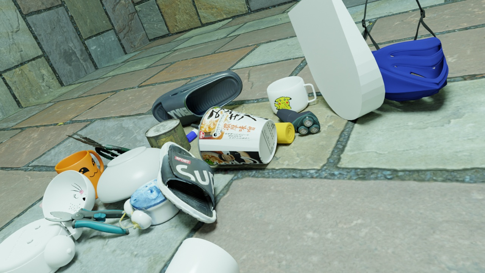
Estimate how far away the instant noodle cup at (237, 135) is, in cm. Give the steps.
Edge pixels: (198, 135), (277, 135)
Physical span across the line of sight ≈ 15.7 cm
Span in pixels = 277 - 198 = 79 px
Focal length ≈ 350 px
Depth = focal length × physical span / span in pixels = 350 × 15.7 / 79 = 69.6 cm
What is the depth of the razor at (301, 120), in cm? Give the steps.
Edge pixels: (278, 117), (319, 121)
Physical span across the line of sight ≈ 8.9 cm
Span in pixels = √((319 - 278)² + (121 - 117)²) = 41 px
Depth = focal length × physical span / span in pixels = 350 × 8.9 / 41 = 76.0 cm
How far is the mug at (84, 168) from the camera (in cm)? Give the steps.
Edge pixels: (54, 167), (97, 196)
Physical span across the line of sight ≈ 12.0 cm
Span in pixels = √((97 - 54)² + (196 - 167)²) = 52 px
Depth = focal length × physical span / span in pixels = 350 × 12.0 / 52 = 80.8 cm
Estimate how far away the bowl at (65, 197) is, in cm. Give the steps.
Edge pixels: (43, 195), (95, 195)
Physical span across the line of sight ≈ 10.9 cm
Span in pixels = 95 - 43 = 52 px
Depth = focal length × physical span / span in pixels = 350 × 10.9 / 52 = 73.4 cm
